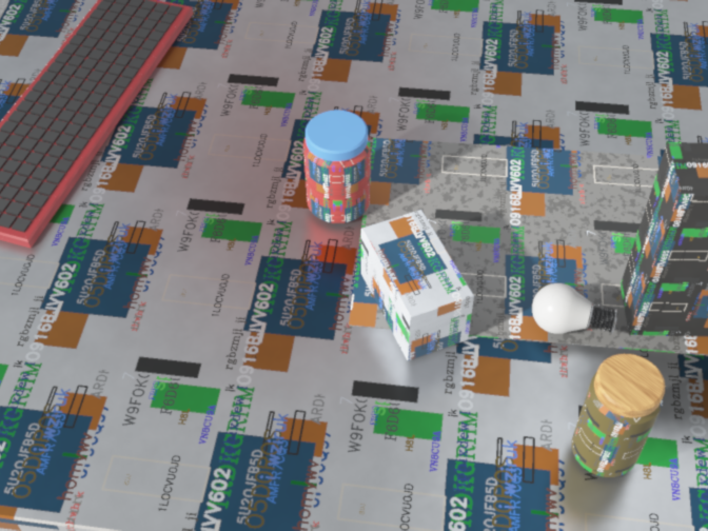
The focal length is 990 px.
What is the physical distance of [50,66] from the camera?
1.24 m

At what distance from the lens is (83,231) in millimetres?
1092

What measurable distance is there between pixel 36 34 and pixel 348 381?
0.69 m

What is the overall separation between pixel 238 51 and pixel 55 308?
0.45 m

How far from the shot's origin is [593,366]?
97.6 centimetres

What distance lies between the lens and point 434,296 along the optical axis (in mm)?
936

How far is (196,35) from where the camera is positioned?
1.30 metres

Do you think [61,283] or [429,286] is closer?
[429,286]

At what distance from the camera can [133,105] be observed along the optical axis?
122.0 centimetres

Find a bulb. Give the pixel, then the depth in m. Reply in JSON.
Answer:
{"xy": [569, 311], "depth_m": 0.963}

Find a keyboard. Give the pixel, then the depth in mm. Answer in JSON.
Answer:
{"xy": [60, 121], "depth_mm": 1178}

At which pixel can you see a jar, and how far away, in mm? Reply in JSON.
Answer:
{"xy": [617, 414], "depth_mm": 818}

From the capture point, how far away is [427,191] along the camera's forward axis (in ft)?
3.68

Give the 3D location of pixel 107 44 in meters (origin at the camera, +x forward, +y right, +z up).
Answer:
(1.268, -0.318, 0.285)

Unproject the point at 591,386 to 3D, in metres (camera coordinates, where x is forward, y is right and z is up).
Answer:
(0.842, 0.202, -0.103)

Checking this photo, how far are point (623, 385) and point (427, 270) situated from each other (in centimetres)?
22.4

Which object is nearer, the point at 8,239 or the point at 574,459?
the point at 574,459

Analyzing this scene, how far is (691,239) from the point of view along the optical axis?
2.884ft

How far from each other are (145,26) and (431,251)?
560 millimetres

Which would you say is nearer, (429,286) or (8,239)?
(429,286)
